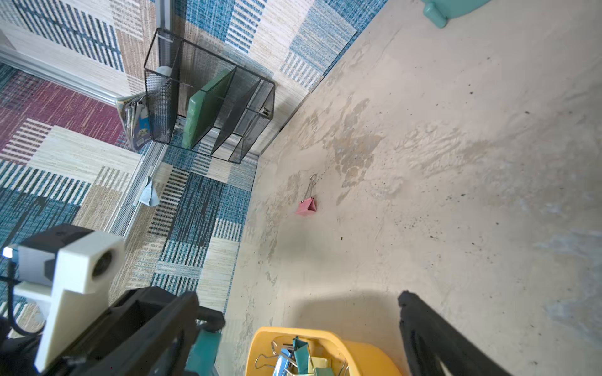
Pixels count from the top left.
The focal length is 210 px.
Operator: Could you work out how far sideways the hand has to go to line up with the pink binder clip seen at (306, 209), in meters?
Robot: Right by 0.014 meters
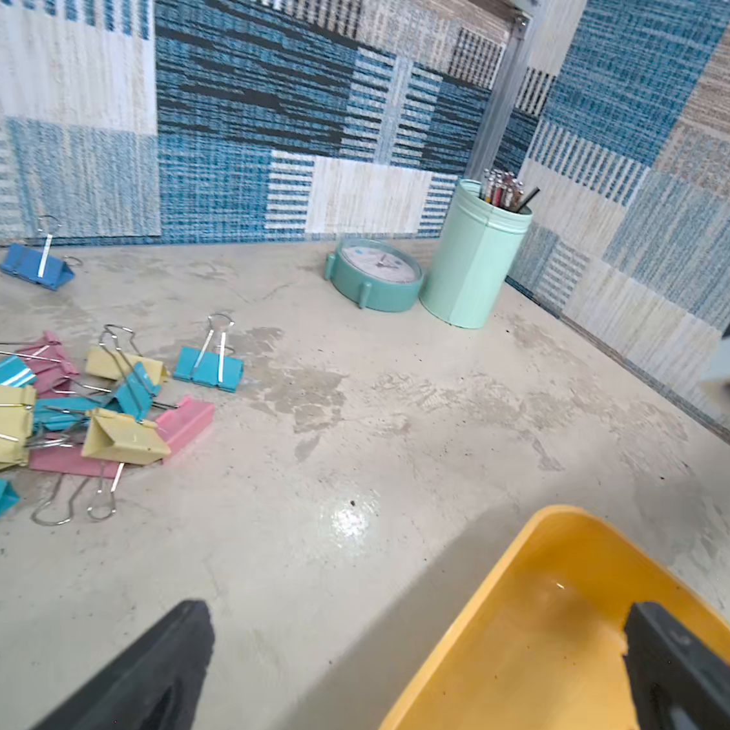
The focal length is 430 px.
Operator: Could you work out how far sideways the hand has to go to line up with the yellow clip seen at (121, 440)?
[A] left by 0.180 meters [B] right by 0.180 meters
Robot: A
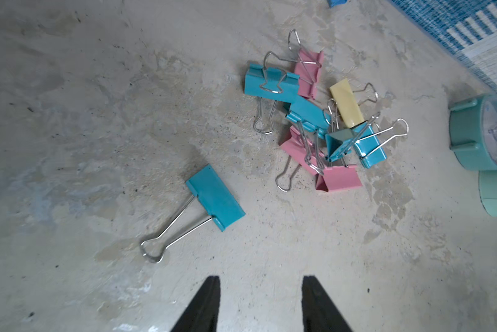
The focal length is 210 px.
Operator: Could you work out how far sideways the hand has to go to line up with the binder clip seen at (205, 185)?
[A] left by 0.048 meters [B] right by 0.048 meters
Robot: A
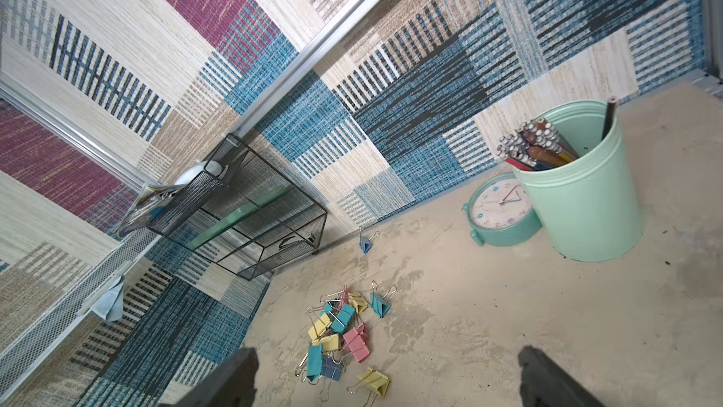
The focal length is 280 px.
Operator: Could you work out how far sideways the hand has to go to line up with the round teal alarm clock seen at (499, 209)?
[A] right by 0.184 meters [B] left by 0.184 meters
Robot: A
